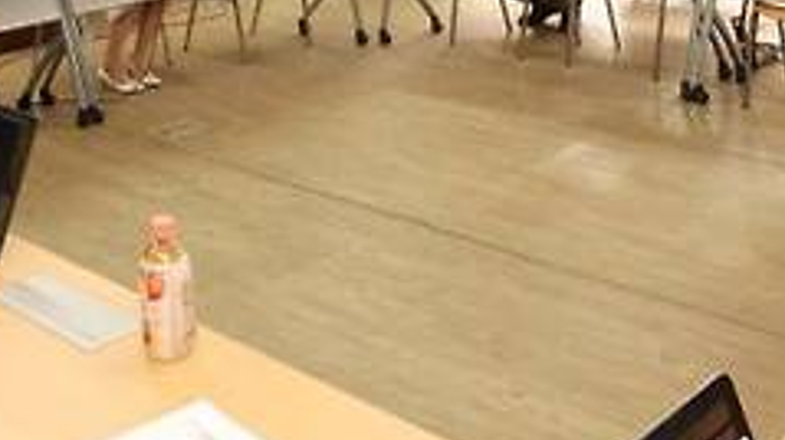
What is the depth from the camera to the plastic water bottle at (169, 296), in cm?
189.3
